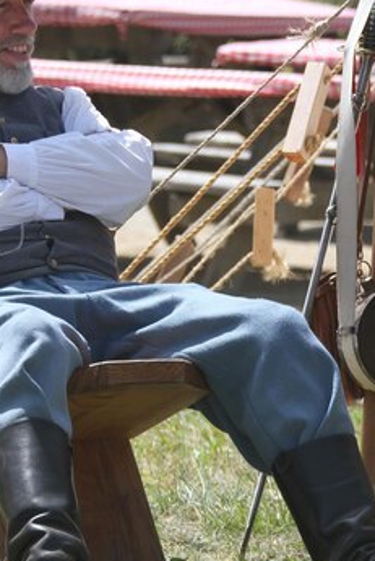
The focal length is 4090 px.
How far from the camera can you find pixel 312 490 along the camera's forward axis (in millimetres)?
7810

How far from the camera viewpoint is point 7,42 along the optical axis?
887 cm

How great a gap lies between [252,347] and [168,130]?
8.45 m

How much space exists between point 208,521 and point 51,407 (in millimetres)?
2075

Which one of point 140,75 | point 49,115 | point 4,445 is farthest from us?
point 140,75

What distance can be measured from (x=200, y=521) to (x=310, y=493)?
1887 mm

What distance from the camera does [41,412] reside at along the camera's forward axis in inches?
299

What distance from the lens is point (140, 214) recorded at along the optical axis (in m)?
18.1

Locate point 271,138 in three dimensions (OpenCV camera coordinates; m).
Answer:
(0.31, -0.51, 14.82)

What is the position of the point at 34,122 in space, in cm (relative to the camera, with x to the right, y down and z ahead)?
(-33, -35, 897)

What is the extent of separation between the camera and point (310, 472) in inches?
308

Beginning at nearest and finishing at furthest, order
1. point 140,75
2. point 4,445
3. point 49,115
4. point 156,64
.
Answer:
point 4,445, point 49,115, point 140,75, point 156,64

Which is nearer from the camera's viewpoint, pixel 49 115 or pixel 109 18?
pixel 49 115

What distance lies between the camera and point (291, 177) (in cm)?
1022

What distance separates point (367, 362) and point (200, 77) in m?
5.98

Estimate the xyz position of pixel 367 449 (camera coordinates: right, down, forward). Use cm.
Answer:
(41, 39, 942)

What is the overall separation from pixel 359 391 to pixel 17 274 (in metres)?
1.02

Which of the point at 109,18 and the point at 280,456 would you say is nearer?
the point at 280,456

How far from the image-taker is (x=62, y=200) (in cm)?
865

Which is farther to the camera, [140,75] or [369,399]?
[140,75]

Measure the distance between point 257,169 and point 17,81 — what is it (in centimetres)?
91

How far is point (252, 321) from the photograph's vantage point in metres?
8.00

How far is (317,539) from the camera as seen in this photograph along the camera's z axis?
25.6ft
